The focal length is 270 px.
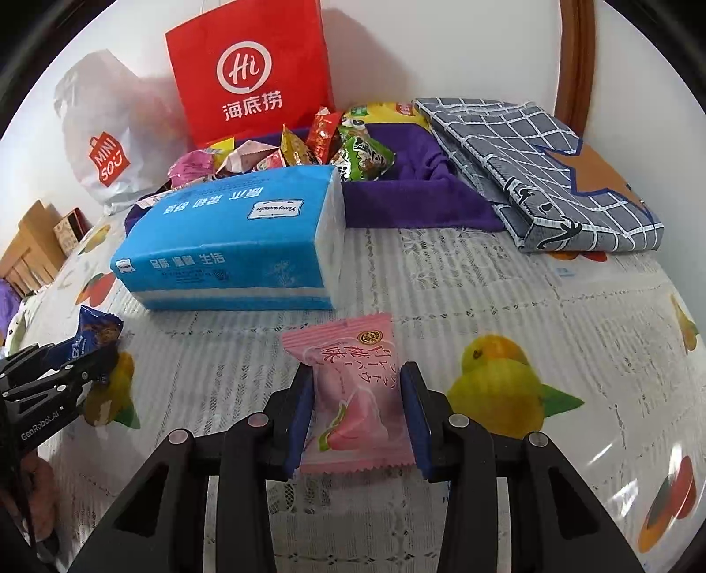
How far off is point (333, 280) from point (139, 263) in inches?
4.86

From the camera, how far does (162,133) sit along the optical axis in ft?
0.952

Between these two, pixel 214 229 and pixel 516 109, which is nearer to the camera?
pixel 214 229

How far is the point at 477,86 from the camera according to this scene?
1.140ft

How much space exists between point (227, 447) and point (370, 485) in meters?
0.062

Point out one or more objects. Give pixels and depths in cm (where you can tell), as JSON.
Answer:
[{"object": "purple cloth tray", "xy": [410, 202], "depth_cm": 19.0}, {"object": "red paper bag", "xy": [251, 75]}, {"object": "grey checked folded cloth", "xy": [542, 172], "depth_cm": 23.1}, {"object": "pink peach snack packet", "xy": [353, 396], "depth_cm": 9.4}, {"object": "blue tissue pack", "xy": [238, 242], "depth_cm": 11.7}]

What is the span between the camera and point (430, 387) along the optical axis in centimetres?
12.2

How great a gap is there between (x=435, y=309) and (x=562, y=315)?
88 millimetres

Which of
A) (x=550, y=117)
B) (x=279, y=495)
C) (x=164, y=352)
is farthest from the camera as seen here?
(x=550, y=117)

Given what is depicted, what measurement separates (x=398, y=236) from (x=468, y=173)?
0.130m

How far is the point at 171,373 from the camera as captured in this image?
0.133 metres

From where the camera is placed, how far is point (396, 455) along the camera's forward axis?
0.296ft

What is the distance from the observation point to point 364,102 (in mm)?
387

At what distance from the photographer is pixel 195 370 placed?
0.134 m

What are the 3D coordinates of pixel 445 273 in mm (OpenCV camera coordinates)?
(56, -17, 170)

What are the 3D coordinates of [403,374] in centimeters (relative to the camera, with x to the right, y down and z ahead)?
(1.8, 2.9, 10.3)

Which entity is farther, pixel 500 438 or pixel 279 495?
pixel 279 495

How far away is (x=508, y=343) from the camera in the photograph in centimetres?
13.2
